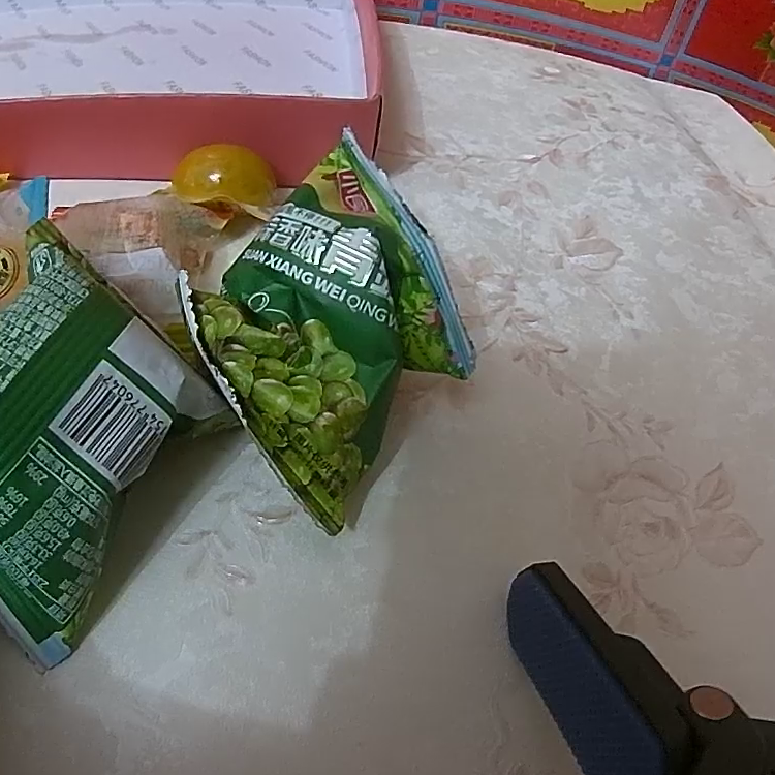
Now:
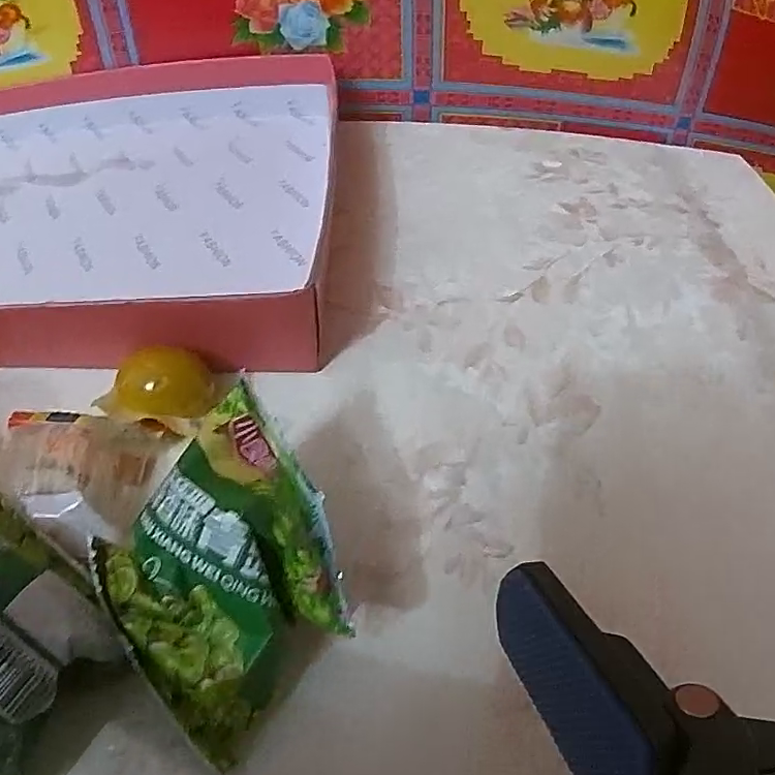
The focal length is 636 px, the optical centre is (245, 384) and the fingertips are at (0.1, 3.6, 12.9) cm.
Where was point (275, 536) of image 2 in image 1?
[398, 262]
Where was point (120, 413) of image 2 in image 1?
[183, 201]
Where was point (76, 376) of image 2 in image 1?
[118, 186]
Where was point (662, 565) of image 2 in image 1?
[699, 380]
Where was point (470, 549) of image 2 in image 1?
[532, 344]
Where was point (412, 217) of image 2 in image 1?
[432, 93]
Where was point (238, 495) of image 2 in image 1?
[358, 221]
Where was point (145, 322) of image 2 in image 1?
[207, 122]
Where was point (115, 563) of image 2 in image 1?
[210, 305]
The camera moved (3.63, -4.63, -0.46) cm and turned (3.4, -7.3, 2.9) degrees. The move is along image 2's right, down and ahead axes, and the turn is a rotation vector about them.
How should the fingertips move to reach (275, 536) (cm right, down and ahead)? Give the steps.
Same point in image 1: (398, 262)
Lens distortion: small
Corrected for the turn = (398, 262) rotated by (-3.4, 7.3, -2.9) degrees = (479, 287)
Parallax in y = 287 - 536 = -249 px
Pixels from centre = 287 - 384 = -97 px
Depth = (focal length * move down - pixels from centre * move ahead) / parallax = (636 * (-4.63) - (-97) * (-0.46)) / (-249) = (-2944.68 - 44.62) / (-249) = -2989.3 / (-249) = 12.0 cm
Right of the camera = (x - centre x) * depth / focal length = (275 - 245) * 12.0 / 636 = 0.6 cm
Down from the camera = (y - centre y) * depth / focal length = (536 - 384) * 12.0 / 636 = 2.9 cm
Offset = (right, down, depth) - fingertips = (0.6, 2.9, 12.0) - (0.1, 3.6, 12.9) = (0.5, -0.7, -0.9) cm
Is that point where the fingertips would close? yes
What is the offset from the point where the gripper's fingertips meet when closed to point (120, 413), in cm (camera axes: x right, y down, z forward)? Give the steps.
Same point in image 1: (183, 201)
Lens distortion: small
Corrected for the turn = (183, 201) rotated by (-3.4, 7.3, -2.9) degrees = (256, 243)
Parallax in y = 243 - 413 = -170 px
Pixels from centre = 243 - 384 = -141 px
Depth = (focal length * move down - pixels from centre * move ahead) / parallax = (636 * (-4.63) - (-141) * (-0.46)) / (-170) = (-2944.68 - 64.86) / (-170) = -3009.54 / (-170) = 17.7 cm
Right of the camera = (x - centre x) * depth / focal length = (120 - 245) * 17.7 / 636 = -3.5 cm
Down from the camera = (y - centre y) * depth / focal length = (413 - 384) * 17.7 / 636 = 0.8 cm
Offset = (right, down, depth) - fingertips = (-3.5, 0.8, 17.7) - (0.1, 3.6, 12.9) = (-3.6, -2.8, 4.8) cm
Is that point where the fingertips would close? no
